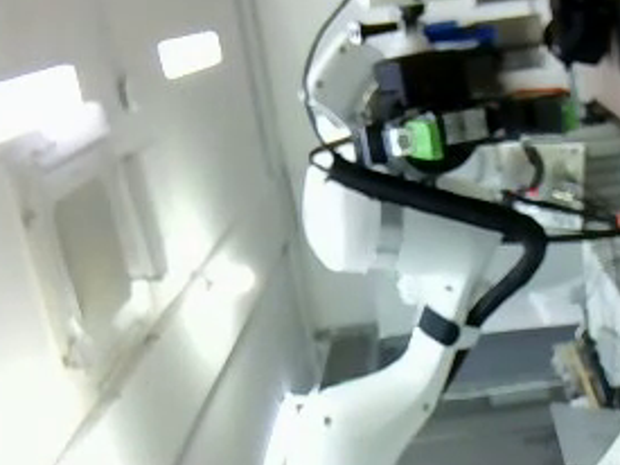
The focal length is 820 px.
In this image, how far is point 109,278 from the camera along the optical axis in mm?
3128

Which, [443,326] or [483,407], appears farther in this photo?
[483,407]

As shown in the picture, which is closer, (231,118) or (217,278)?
(217,278)

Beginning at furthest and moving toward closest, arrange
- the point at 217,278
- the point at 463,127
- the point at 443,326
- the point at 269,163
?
the point at 269,163, the point at 217,278, the point at 443,326, the point at 463,127

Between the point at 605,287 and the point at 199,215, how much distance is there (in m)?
2.25

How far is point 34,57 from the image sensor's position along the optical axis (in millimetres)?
2823

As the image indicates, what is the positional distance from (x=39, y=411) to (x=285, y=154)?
374.1cm

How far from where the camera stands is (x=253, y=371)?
464.6 centimetres

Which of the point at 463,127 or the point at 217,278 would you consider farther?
the point at 217,278

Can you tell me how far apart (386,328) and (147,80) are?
2.93 m

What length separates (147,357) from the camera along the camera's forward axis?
326.3cm

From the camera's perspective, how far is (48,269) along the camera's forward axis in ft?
8.76

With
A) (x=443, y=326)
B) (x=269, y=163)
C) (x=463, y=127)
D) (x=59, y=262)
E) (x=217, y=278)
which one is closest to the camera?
(x=463, y=127)

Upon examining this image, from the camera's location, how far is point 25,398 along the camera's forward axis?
2416 millimetres

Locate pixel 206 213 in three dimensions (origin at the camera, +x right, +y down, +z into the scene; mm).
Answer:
(-543, -102, 4318)

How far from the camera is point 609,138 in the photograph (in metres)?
2.15

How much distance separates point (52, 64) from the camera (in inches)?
116.13

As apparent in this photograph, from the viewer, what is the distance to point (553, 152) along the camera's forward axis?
2.08m

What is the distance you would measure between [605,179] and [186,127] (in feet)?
8.51

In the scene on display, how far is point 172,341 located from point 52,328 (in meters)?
0.99

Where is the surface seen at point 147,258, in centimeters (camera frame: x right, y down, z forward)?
(-67.4, 10.1, 340.1)

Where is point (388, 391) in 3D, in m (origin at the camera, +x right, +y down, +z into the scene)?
(0.076, 0.157, 0.809)

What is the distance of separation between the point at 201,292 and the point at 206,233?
353 millimetres
